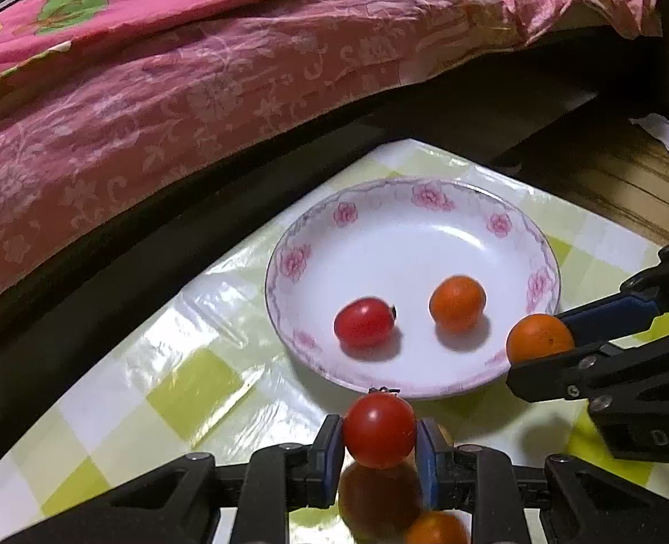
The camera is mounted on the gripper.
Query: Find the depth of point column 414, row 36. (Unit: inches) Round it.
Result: Looks like 15 inches.
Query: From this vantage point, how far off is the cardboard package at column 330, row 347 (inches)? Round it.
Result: I'd need a view that shows the cardboard package, and this one doesn't.
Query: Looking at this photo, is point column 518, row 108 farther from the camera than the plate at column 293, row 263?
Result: Yes
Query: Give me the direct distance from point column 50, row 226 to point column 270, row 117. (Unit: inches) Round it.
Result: Straight line: 7 inches.
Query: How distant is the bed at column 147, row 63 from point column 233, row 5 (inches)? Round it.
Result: They're about 3 inches apart.
